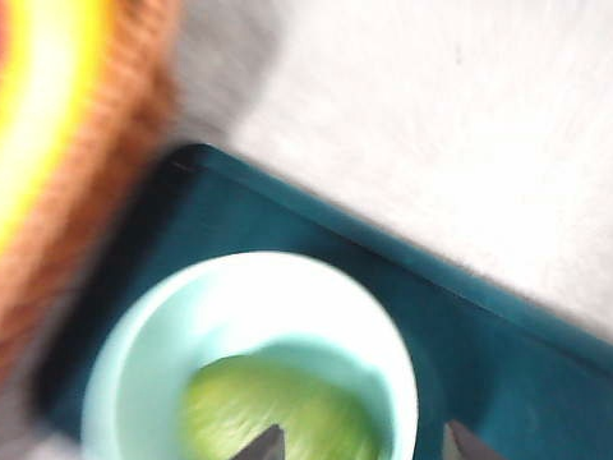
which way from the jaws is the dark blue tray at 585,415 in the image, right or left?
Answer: right
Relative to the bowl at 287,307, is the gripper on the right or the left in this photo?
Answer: right
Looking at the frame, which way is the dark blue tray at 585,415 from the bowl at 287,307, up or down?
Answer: down
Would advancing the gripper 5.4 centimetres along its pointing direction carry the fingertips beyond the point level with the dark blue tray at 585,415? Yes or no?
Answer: no
